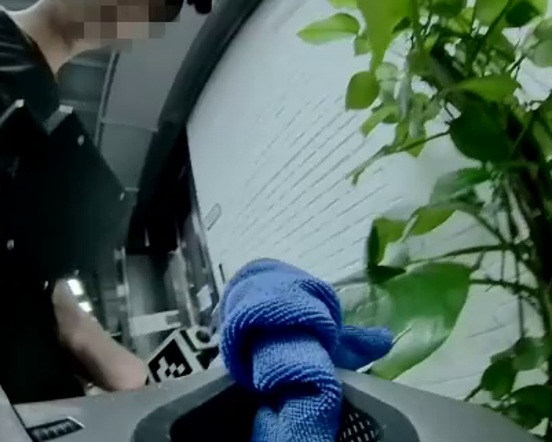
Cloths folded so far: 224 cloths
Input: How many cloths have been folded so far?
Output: So far, 224 cloths have been folded.
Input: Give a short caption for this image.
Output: Knotted blue cloth beside a leafy plant
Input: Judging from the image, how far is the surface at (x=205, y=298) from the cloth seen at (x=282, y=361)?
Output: About 2.27 meters.
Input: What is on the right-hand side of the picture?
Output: It is a plant with green leaves.
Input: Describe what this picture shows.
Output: A knotted blue cloth is held up close to the camera, with a leafy green plant on the right, a white brick-patterned wall behind, and a person in dark clothing on the left.
